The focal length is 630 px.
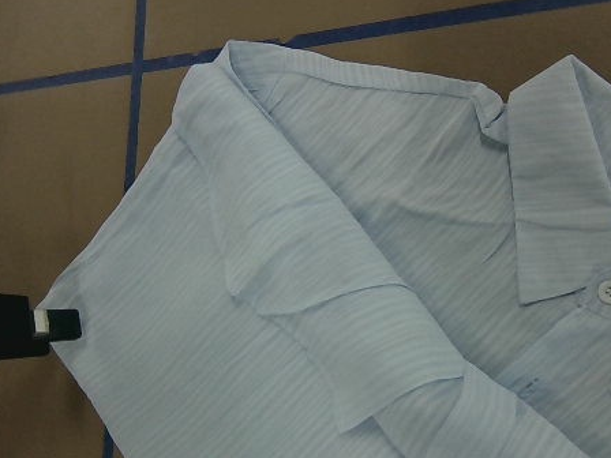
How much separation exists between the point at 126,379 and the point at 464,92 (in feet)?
1.000

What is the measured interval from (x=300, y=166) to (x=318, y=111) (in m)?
0.040

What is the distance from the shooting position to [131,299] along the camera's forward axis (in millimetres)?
466

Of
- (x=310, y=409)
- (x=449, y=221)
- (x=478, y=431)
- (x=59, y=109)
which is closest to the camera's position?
(x=478, y=431)

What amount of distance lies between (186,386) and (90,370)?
0.088 metres

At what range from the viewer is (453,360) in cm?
35.1

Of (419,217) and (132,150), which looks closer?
(419,217)

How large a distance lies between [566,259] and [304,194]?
16.4cm

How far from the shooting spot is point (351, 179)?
1.306 feet

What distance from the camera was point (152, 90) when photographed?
48.4cm

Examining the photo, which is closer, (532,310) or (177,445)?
(532,310)

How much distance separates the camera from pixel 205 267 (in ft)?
1.444

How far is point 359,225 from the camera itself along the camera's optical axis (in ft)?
1.270

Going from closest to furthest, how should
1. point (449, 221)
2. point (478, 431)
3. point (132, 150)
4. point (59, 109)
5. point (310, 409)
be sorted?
point (478, 431)
point (449, 221)
point (310, 409)
point (132, 150)
point (59, 109)

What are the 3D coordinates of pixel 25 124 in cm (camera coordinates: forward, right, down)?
(54.4, -23.3, -8.7)

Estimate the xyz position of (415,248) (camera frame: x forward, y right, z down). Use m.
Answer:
(0.368, 0.065, 0.012)

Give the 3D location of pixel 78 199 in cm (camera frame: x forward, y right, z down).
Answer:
(50.5, -17.7, -2.3)

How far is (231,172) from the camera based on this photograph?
0.436m

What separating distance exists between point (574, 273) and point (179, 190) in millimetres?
273

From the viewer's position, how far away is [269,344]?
409 millimetres

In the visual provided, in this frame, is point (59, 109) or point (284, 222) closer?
point (284, 222)

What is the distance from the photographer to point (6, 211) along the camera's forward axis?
0.541 m

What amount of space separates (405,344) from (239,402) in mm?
121
